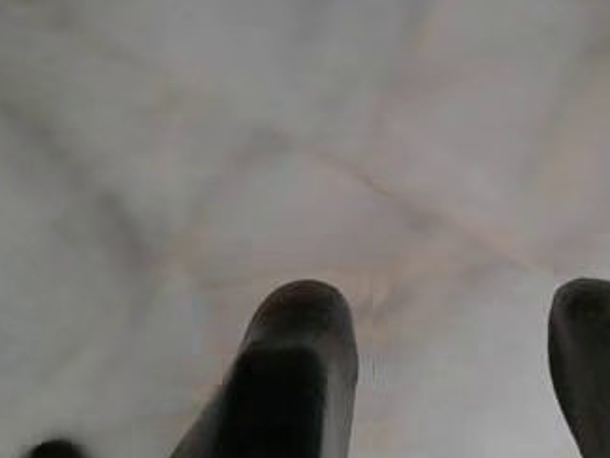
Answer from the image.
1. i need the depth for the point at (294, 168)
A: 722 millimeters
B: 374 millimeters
A
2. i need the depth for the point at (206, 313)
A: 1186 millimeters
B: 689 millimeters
B
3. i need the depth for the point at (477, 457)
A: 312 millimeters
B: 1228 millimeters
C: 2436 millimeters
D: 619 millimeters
D
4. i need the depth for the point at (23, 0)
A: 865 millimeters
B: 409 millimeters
A
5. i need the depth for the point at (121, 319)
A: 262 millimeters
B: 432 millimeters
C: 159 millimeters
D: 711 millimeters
D
